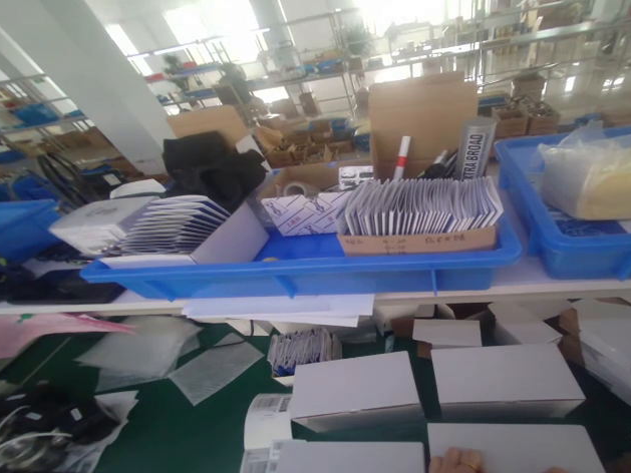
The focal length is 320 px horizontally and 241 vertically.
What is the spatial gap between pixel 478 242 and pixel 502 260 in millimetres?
26

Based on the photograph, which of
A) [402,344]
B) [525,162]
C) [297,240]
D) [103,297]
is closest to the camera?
[525,162]

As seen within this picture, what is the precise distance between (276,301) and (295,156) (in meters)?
3.936

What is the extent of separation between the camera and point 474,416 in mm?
509

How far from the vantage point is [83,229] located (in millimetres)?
518

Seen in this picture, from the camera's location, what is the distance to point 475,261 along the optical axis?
0.754 feet

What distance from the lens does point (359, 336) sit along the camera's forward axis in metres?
0.771

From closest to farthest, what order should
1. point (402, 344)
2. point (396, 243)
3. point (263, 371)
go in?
point (396, 243) → point (402, 344) → point (263, 371)

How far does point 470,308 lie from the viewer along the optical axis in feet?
2.100

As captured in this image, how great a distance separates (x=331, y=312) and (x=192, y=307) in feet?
0.552

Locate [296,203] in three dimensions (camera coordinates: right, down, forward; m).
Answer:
(-0.020, -0.053, 0.410)

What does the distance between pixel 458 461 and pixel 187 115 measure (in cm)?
73.4

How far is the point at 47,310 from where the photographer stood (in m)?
0.530

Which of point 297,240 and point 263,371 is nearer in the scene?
point 297,240

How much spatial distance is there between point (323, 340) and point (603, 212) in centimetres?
58.8

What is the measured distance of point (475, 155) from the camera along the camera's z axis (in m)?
0.274

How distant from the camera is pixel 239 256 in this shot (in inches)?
16.67

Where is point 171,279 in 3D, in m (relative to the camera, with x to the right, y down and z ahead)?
(-0.145, 0.062, 0.356)

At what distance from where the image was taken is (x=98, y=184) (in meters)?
1.715

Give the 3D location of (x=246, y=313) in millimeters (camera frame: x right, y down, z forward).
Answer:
(-71, 109, 345)

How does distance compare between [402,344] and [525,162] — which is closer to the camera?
[525,162]

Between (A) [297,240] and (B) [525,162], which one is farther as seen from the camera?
(A) [297,240]

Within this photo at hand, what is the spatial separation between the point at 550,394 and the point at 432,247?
450 mm
